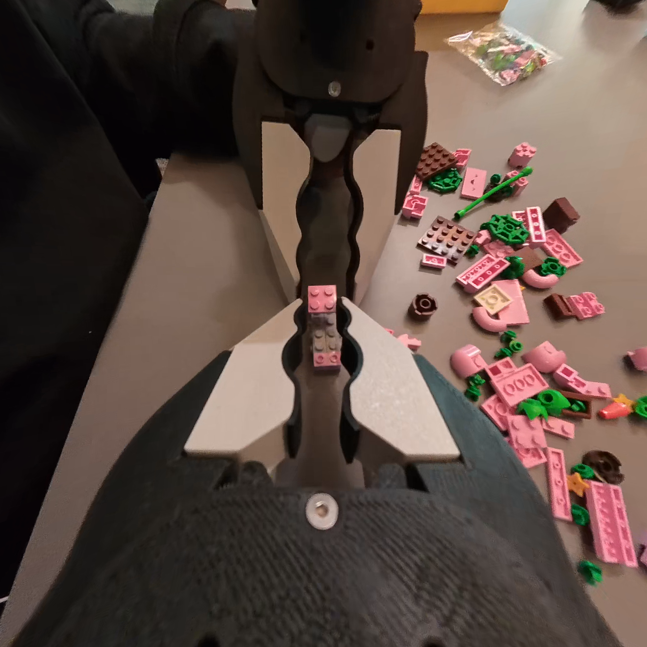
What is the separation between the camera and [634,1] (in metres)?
0.320

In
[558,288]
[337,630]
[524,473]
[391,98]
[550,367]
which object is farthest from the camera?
[558,288]

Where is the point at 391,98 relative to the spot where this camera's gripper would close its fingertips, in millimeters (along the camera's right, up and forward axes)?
(33, 96, -19)

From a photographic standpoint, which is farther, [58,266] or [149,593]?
[58,266]

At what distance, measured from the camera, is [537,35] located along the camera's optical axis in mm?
309

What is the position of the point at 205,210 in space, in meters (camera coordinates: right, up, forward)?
(-0.097, 0.093, 0.223)

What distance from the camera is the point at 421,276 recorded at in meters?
0.193

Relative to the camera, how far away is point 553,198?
0.217 m

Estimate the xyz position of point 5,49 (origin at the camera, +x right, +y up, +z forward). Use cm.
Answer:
(-17.6, 15.2, 15.0)

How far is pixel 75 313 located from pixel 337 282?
167mm

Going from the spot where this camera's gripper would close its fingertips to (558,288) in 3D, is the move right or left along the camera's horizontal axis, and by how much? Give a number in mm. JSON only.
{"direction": "right", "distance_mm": 161}

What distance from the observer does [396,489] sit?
0.056 meters

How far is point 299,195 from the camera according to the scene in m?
0.150

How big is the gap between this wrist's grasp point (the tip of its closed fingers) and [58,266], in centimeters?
16.3

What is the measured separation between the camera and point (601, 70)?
0.279 meters

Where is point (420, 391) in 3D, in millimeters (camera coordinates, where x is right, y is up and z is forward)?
(28, -20, 80)

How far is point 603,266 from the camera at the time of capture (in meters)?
0.191

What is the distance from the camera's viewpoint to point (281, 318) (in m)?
0.112

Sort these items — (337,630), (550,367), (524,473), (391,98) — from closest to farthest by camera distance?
(337,630) < (524,473) < (391,98) < (550,367)

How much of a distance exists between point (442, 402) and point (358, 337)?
0.120 feet

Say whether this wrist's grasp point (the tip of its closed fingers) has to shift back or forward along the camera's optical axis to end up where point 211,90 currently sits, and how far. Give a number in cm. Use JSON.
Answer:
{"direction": "forward", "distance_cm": 5.4}

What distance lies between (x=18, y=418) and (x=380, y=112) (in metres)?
0.248

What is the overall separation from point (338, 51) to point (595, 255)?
0.705ft

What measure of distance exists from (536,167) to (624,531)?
0.256 meters

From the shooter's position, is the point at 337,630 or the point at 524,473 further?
the point at 524,473

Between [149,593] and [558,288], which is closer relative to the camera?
[149,593]

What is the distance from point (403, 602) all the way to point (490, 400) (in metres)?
0.141
